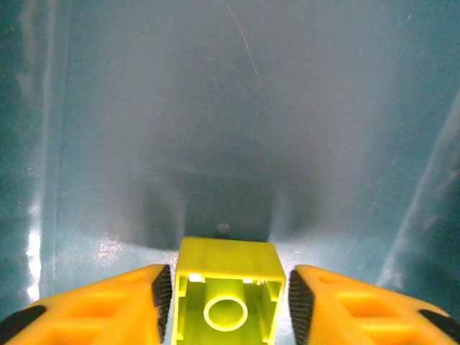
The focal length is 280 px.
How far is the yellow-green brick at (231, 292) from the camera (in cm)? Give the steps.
True size ≈ 3.2 cm
Edges: (174, 289), (283, 295)
Apparent size = √((283 − 174)² + (295 − 289)²) = 109 px
Distance from the camera = focal length × true size / apparent size = 280 × 3.2 / 109 = 8.2 cm
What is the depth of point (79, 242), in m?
0.10
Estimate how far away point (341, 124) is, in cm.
9.0
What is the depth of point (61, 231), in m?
0.10
